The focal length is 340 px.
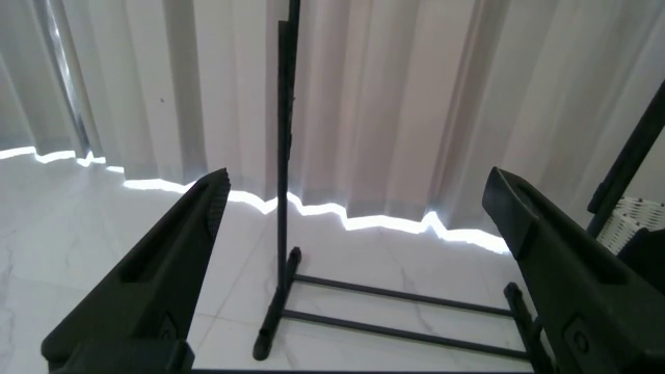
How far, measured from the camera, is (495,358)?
89.3 cm

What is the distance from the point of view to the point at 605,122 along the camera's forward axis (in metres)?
1.093

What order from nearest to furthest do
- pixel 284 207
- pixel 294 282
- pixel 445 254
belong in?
1. pixel 284 207
2. pixel 294 282
3. pixel 445 254

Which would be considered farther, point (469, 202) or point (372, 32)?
point (469, 202)

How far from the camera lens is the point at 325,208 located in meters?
1.432

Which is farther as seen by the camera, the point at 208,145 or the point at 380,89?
the point at 208,145

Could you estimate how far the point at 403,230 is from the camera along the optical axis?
1.365 m

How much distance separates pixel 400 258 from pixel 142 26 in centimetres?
122.7

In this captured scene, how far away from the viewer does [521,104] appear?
3.686 feet

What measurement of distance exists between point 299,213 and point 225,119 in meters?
0.477

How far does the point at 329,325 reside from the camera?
3.099 feet

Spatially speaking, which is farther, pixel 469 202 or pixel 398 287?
pixel 469 202

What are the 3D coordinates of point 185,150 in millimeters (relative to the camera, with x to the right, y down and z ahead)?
(-596, -158, 1395)

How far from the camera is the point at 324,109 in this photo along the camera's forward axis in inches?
49.73

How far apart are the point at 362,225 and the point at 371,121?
1.355 feet

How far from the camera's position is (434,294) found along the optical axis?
1.081 metres

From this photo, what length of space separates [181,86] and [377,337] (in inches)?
43.85

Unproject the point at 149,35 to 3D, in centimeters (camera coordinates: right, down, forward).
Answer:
(-64.2, -54.3, 119.3)

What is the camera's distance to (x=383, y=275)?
1137 mm

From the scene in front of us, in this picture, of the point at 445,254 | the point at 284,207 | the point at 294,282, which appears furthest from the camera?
the point at 445,254

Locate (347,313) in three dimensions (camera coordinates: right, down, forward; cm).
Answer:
(5.1, 36.4, 98.9)

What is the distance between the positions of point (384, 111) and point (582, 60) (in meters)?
0.616

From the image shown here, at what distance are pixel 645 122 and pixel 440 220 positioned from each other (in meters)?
0.824
